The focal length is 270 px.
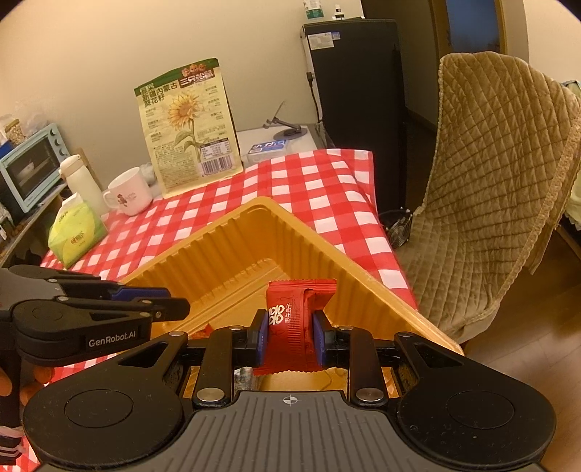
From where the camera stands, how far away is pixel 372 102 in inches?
30.13

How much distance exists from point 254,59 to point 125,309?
44.21 inches

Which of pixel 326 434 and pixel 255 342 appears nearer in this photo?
pixel 326 434

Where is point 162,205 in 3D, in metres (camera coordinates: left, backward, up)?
(0.264, -0.516, 0.095)

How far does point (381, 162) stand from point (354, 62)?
1.229 ft

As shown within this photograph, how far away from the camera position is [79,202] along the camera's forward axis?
456 millimetres

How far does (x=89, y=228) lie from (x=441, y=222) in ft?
3.028

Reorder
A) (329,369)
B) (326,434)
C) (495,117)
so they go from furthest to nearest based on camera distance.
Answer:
(495,117)
(329,369)
(326,434)

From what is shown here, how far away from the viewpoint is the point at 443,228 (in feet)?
2.367

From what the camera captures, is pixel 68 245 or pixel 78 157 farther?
pixel 78 157

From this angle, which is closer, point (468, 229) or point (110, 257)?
point (110, 257)

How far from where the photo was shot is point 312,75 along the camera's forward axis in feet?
2.436

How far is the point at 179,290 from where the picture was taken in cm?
29.5

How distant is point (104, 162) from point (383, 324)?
1528 mm

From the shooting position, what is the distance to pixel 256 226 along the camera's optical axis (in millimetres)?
314

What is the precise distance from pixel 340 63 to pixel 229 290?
76.1 cm

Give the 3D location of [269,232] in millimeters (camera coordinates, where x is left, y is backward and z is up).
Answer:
(23, -310, 21)

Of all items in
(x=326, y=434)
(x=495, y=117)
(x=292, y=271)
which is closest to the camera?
(x=326, y=434)

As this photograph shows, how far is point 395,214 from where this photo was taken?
67.6 cm

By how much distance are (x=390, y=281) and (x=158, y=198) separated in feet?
1.646

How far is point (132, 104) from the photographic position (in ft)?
3.183

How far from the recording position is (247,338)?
0.096 metres

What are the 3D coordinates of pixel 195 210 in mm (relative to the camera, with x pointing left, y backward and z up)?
(170, -466, 73)
